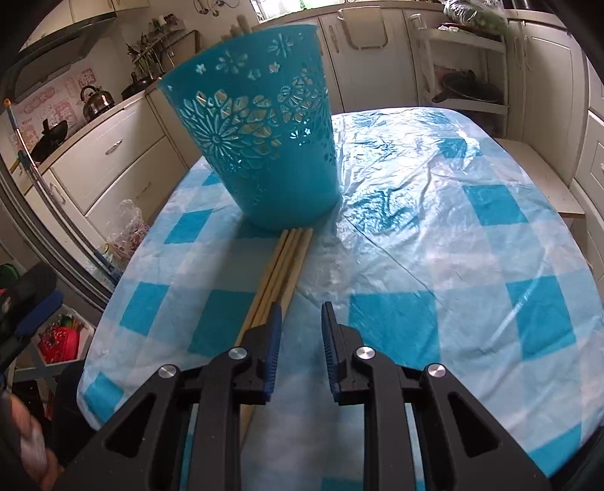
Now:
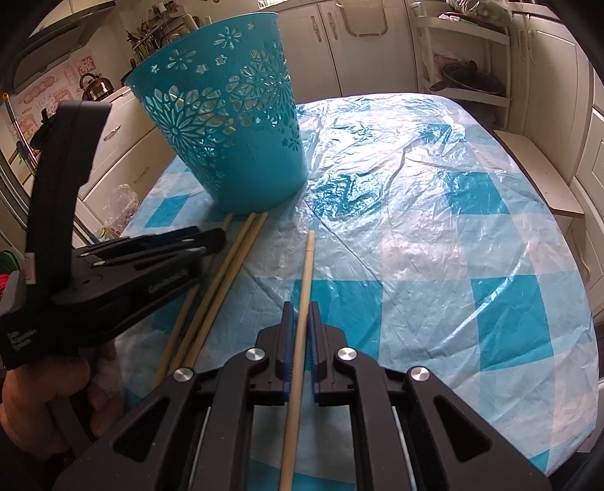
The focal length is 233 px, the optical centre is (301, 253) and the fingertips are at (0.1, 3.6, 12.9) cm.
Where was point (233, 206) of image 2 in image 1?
[272, 221]
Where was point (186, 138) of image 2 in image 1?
[229, 148]
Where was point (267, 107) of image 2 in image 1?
[313, 121]
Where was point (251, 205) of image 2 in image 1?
[291, 220]
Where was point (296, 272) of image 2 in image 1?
[349, 287]
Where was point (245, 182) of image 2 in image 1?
[286, 197]
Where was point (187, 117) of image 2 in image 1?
[233, 125]
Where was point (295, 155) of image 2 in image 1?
[333, 170]
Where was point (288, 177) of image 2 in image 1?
[327, 192]
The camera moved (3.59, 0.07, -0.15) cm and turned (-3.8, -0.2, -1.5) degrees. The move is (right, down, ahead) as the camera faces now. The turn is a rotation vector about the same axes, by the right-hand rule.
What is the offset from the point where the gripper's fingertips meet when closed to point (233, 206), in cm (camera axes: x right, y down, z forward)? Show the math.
Same point in image 1: (272, 221)
Lens distortion: small
Corrected for the turn = (272, 221) rotated by (3.8, 0.2, 1.5) degrees = (274, 204)
Parallax in x = 274 − 233 = 41 px
Pixels from centre = 274 − 301 = -27 px
Depth = (focal length × move right − pixels from centre × move ahead) ÷ parallax = (233 × 3.59 − (-27) × (-0.15)) ÷ 41 = (836.47 − 4.05) ÷ 41 = 832.42 ÷ 41 = 20.3 cm
Right of the camera ≈ -6.2 cm
Down from the camera ≈ -4.3 cm
Offset = (right, down, depth) − fingertips = (-6.2, -4.3, 20.3) − (0.1, 3.6, 12.9) = (-6.3, -7.9, 7.4) cm
Would closing now pinch that exact spot? no
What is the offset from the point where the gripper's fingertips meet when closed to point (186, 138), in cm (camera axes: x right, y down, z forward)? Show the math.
Same point in image 1: (229, 148)
Lens distortion: too large to triangulate
Estimated depth ≈ 13.7 cm
Right of the camera ≈ -8.2 cm
Down from the camera ≈ -8.2 cm
Offset = (right, down, depth) − fingertips = (-8.2, -8.2, 13.7) − (0.1, 3.6, 12.9) = (-8.3, -11.8, 0.8) cm
Would closing now pinch that exact spot? no
